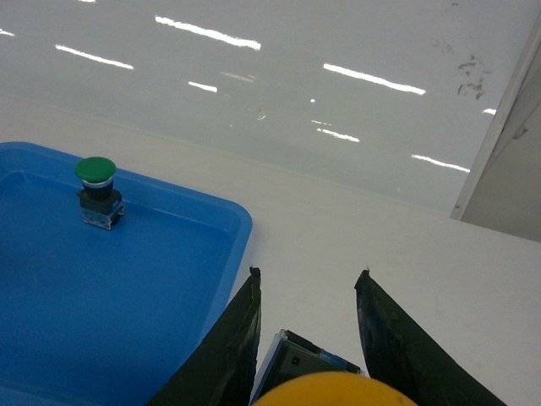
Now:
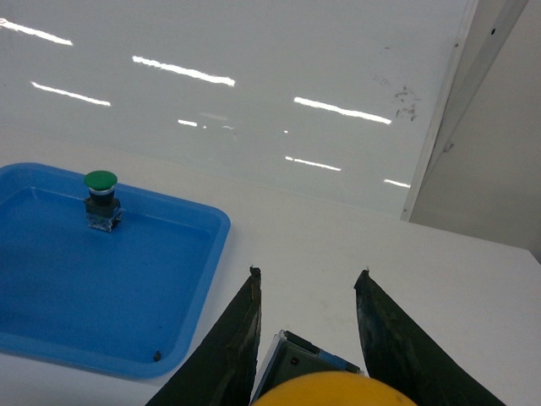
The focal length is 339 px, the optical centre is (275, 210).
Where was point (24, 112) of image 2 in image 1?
[21, 78]
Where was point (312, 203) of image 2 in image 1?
[348, 195]
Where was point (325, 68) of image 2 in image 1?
[375, 29]
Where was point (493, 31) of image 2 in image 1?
out of view
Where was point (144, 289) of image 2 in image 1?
[147, 307]
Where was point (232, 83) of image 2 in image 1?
[259, 47]
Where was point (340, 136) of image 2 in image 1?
[386, 116]
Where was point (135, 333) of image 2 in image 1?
[132, 368]
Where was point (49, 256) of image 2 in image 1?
[35, 260]
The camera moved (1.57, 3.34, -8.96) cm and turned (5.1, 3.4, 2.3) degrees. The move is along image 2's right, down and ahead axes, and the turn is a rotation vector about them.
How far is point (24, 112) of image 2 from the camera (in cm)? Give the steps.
In image 1: (21, 78)
Lens distortion: small
Without the rotation = (21, 78) rotated by (-5.1, -3.4, -2.3) degrees = (-8, 117)
Parallax in x = -8 - 24 = -32 px
Pixels from centre = -8 - 275 = -283 px
Depth = (focal length * move right - pixels from centre * move ahead) / parallax = (339 * 1.57 - (-283) * (-8.96)) / (-32) = (532.23 - 2535.68) / (-32) = -2003.45 / (-32) = 62.6 cm
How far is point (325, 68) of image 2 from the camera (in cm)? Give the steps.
In image 1: (375, 29)
Lens distortion: small
Without the rotation = (375, 29) rotated by (-5.1, -3.4, -2.3) degrees = (344, 65)
Parallax in x = 344 - 325 = 19 px
Pixels from centre = 344 - 275 = 69 px
Depth = (focal length * move right - pixels from centre * move ahead) / parallax = (339 * 1.57 - 69 * (-8.96)) / 19 = (532.23 - (-618.24)) / 19 = 1150.47 / 19 = 60.6 cm
